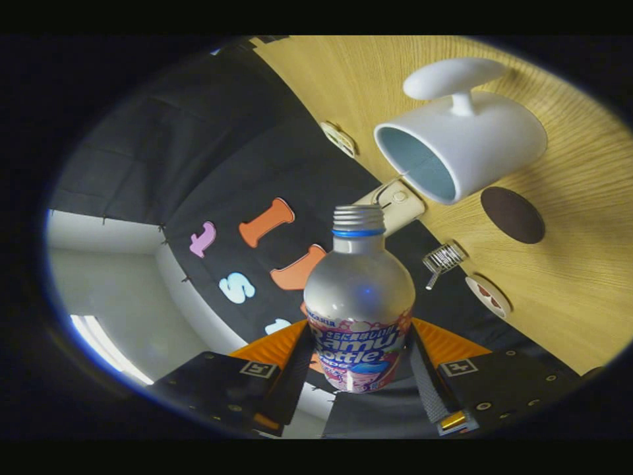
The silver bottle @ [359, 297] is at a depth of 4 inches.
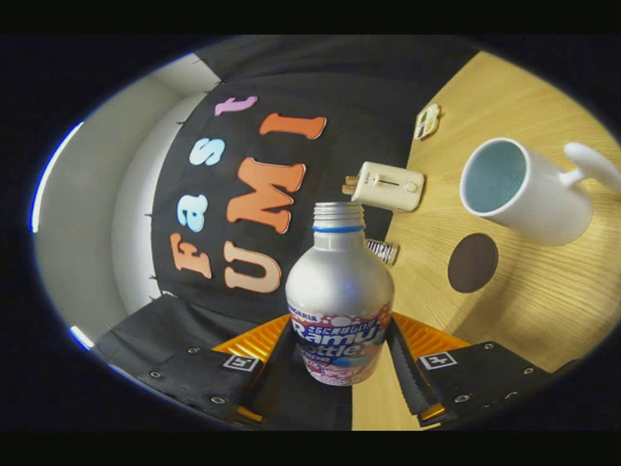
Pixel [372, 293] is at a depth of 4 inches.
